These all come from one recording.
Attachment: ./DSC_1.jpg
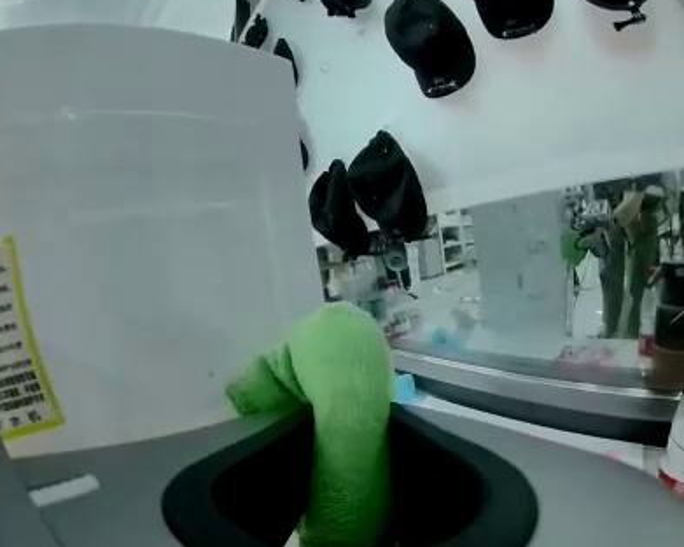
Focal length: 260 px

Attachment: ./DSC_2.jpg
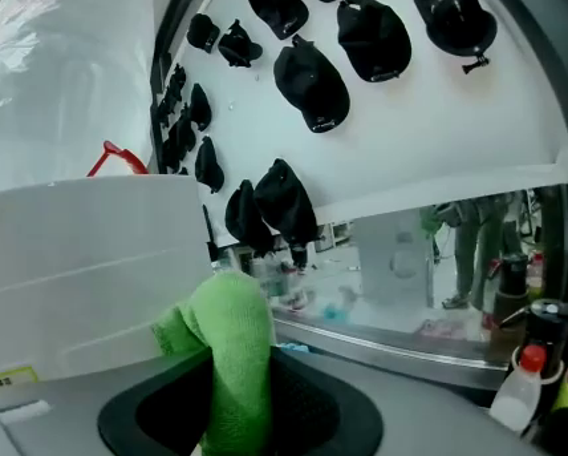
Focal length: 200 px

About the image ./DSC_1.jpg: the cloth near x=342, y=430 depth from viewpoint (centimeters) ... 8.4
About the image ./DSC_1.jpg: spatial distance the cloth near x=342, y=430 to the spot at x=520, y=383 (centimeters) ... 49.2
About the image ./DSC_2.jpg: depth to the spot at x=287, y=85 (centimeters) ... 43.6
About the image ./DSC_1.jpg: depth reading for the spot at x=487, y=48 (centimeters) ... 34.8
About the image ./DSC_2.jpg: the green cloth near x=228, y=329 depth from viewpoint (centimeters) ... 8.4
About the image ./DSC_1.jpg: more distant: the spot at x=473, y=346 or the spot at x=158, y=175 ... spot at x=473, y=346
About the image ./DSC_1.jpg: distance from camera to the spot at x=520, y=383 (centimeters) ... 41.3
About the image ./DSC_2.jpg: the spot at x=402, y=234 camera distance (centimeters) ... 47.6
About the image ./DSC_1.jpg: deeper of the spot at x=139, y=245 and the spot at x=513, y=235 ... spot at x=513, y=235
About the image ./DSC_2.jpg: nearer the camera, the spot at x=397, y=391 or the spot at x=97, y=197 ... spot at x=97, y=197
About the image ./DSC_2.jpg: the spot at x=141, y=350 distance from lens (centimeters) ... 8.4
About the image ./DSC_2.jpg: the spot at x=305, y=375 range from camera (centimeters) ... 6.6
